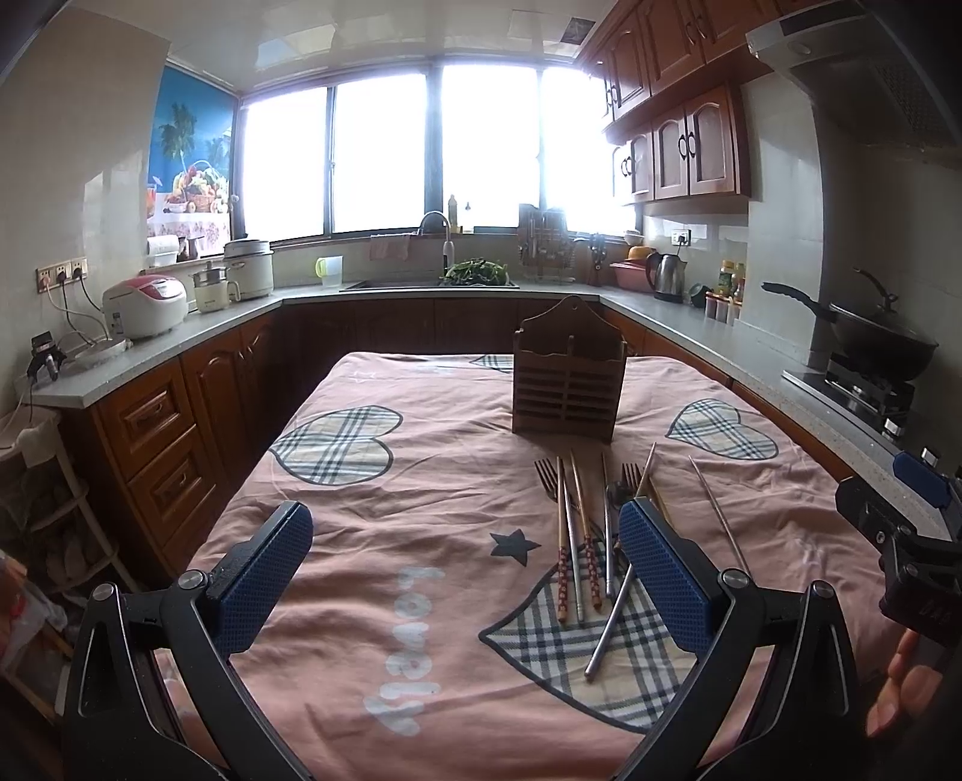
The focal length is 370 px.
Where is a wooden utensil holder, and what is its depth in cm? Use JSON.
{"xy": [569, 356], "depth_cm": 45.3}
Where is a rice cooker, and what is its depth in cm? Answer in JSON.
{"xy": [158, 313], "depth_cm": 90.6}
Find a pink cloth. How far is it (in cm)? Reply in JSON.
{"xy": [368, 665], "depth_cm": 19.6}
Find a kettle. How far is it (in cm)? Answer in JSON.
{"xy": [666, 280], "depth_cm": 148.3}
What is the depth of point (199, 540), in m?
0.914
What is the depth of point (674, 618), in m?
0.066
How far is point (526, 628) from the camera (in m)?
0.231
